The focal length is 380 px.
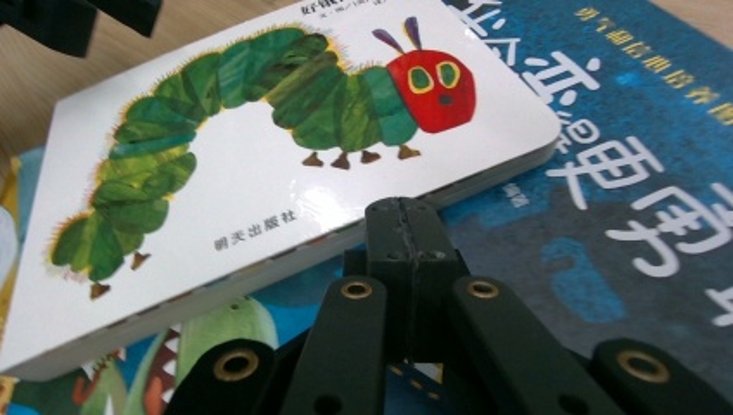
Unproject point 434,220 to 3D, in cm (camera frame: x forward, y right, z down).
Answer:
(8.3, 1.5, 0.3)

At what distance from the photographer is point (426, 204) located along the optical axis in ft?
0.29

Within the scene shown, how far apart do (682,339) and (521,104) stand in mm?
69

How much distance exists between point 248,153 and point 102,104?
0.10 metres

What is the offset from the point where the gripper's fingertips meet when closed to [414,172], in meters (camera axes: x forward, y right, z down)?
(-0.015, 0.004, -0.016)

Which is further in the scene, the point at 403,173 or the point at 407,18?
the point at 407,18

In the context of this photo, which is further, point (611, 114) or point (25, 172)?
point (25, 172)

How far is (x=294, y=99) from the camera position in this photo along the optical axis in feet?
0.44

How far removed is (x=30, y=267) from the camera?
0.11 meters

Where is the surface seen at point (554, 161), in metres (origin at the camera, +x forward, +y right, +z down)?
(0.118, 0.059, -0.014)

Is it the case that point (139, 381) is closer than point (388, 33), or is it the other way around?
point (139, 381)

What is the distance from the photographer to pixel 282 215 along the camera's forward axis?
3.86 inches

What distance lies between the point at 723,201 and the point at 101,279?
0.549ft

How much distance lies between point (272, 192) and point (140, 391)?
71 mm

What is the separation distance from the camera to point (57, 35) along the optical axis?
154 millimetres

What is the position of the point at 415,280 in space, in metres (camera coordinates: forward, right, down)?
(0.071, 0.009, 0.014)

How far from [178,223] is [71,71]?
0.28 metres

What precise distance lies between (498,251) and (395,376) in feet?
0.15

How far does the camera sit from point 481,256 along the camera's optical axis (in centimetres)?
10.7

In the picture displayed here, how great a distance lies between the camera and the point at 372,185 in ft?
0.32

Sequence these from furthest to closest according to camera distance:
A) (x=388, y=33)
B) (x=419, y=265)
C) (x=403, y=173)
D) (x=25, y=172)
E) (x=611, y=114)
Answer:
(x=25, y=172) → (x=388, y=33) → (x=611, y=114) → (x=403, y=173) → (x=419, y=265)

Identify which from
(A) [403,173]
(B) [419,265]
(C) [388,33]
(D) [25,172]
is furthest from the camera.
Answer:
(D) [25,172]

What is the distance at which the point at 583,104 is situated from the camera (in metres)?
0.13

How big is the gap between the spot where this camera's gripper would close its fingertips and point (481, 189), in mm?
30

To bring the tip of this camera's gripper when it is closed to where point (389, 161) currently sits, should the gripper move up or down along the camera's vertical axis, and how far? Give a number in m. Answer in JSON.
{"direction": "up", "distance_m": 0.019}

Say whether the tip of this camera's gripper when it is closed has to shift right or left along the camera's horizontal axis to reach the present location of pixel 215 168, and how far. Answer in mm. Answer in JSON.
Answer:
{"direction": "left", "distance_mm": 56}

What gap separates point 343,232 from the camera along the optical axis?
94 millimetres
